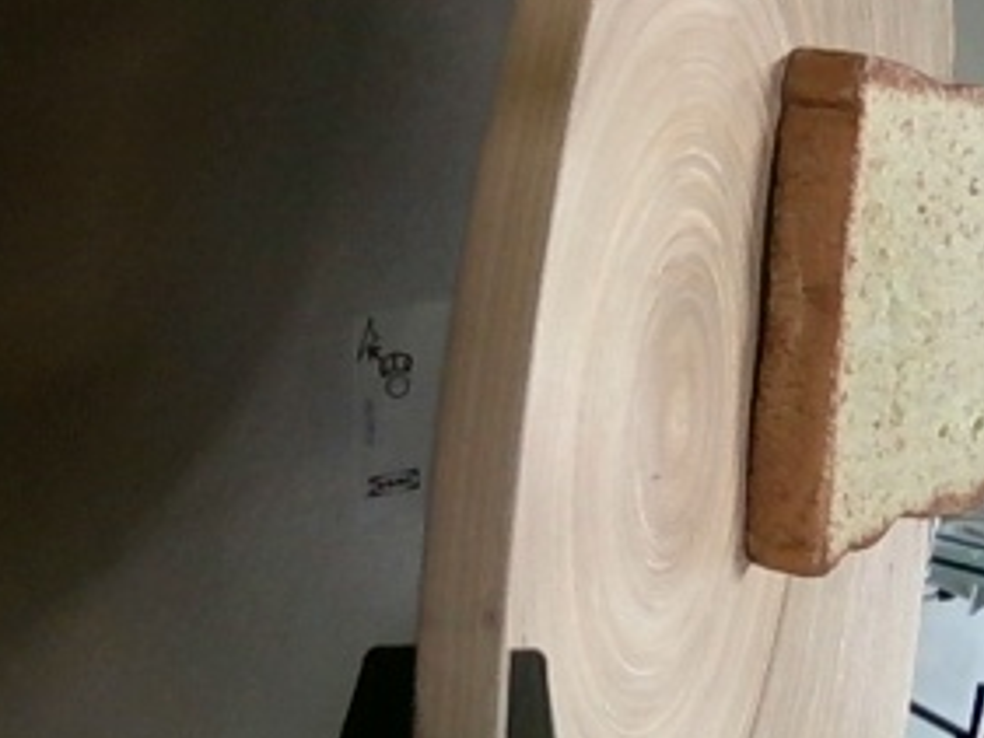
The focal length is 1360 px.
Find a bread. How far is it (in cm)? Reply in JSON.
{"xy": [922, 197], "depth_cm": 28.9}
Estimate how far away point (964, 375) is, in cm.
32.0
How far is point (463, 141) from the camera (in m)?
0.297
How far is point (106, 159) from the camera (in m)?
0.194
